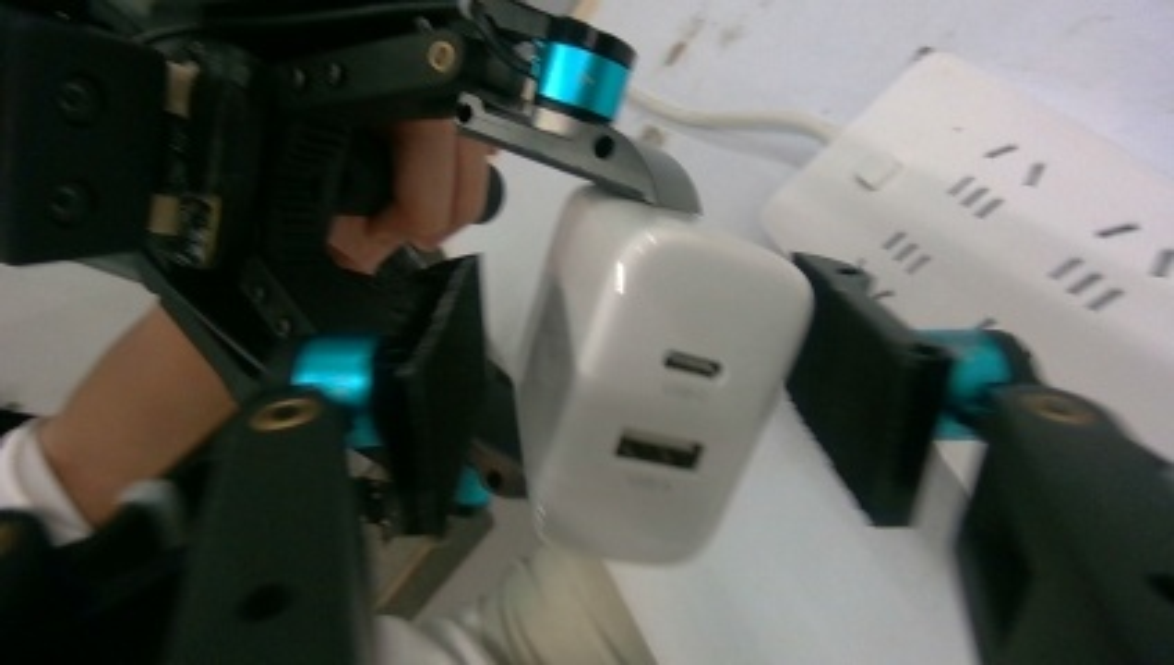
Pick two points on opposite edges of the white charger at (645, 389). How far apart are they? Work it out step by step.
True span ≈ 4.7 cm
Edge pixels: (591, 551), (699, 228)
Apparent span = √((699 − 591)² + (551 − 228)²) = 341 px
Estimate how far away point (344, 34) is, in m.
0.127
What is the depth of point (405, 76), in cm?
11.8
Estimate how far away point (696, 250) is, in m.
0.074
